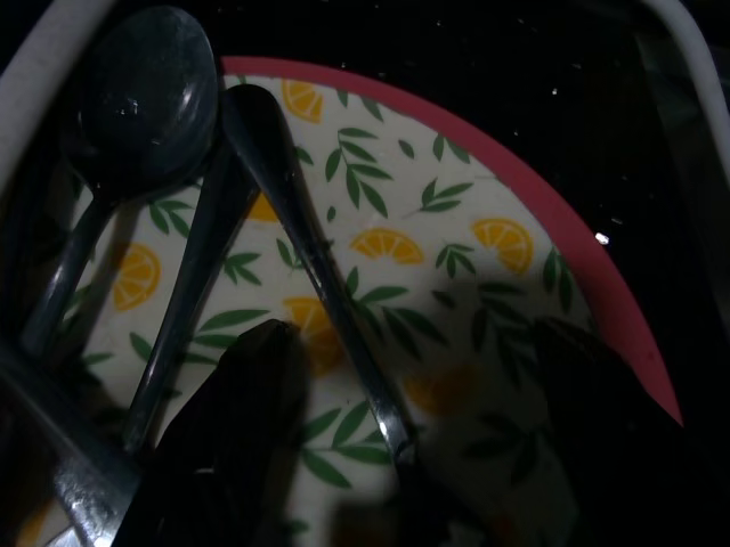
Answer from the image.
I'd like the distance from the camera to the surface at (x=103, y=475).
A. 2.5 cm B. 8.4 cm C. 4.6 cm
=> B
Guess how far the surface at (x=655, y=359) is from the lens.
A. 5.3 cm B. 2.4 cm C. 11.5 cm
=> C
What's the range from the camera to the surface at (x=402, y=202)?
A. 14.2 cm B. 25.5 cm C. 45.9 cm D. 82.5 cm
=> A
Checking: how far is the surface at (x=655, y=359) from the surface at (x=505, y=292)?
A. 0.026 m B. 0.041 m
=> B
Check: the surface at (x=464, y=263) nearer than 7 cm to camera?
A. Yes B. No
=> B
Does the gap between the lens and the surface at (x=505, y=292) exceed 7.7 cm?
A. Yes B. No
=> A
